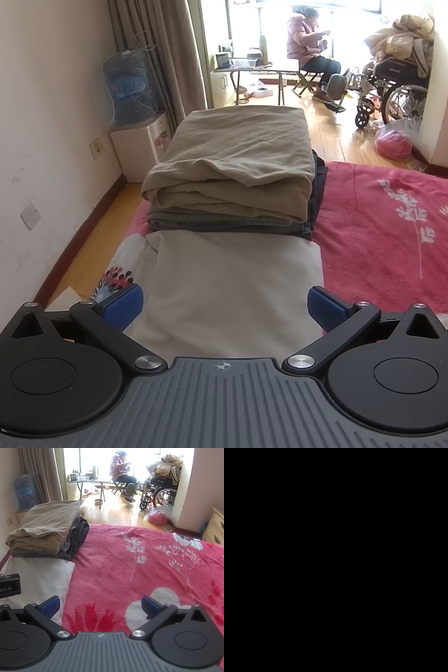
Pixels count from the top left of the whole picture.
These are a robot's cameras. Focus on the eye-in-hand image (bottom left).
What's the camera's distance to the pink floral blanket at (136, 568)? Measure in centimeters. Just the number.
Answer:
36.7
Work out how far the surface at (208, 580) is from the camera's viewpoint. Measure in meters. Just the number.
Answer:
0.376
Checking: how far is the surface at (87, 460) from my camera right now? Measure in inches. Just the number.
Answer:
73.2
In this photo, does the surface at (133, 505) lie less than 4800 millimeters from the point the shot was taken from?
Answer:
yes
